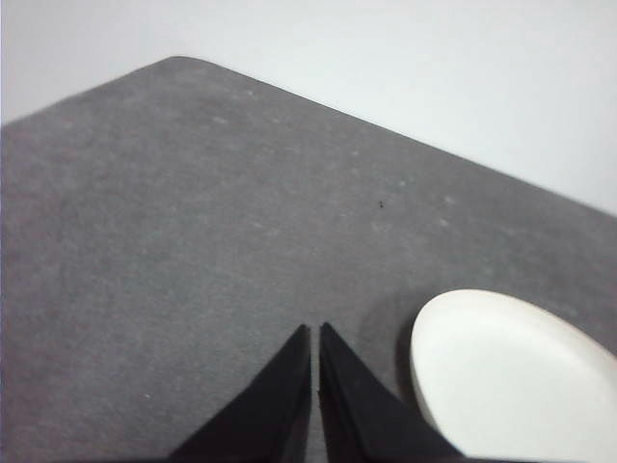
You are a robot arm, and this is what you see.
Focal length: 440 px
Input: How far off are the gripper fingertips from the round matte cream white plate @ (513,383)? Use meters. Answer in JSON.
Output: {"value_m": 0.249}
